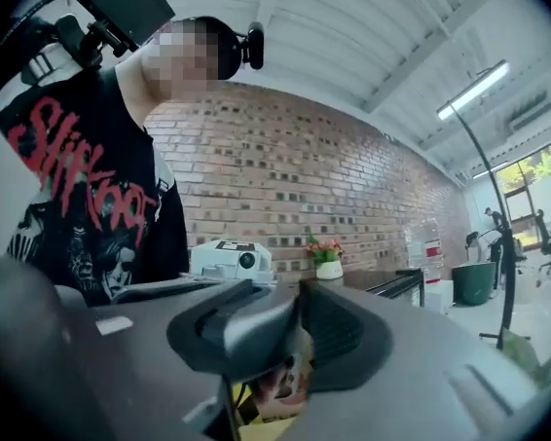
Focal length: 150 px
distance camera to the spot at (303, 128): 0.945 metres
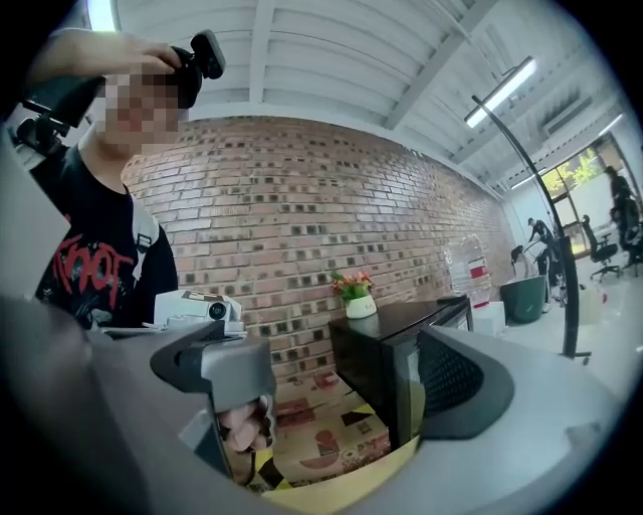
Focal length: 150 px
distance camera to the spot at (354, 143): 1.064 metres
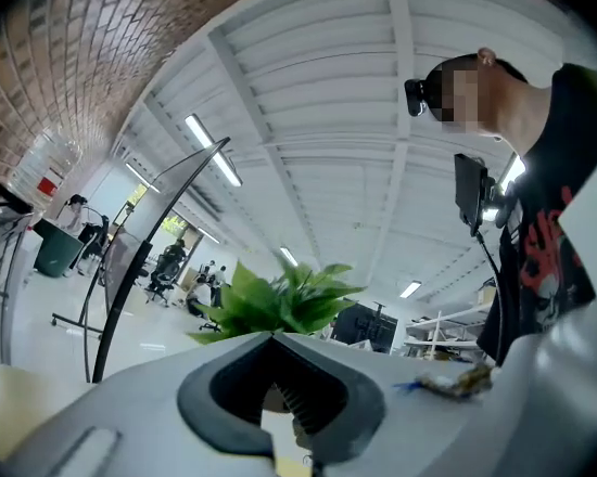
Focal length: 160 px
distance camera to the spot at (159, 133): 2.259 metres
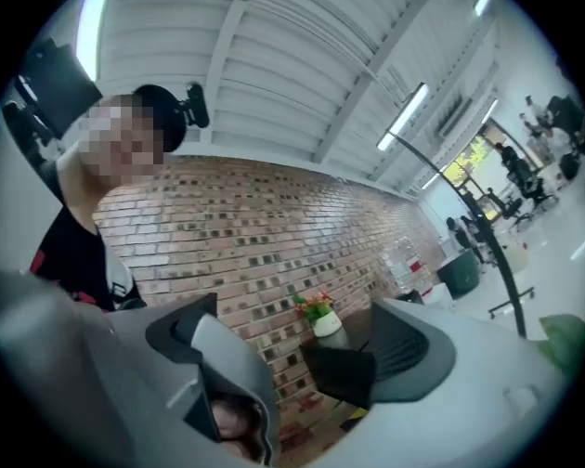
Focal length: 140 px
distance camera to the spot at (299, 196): 1.184 metres
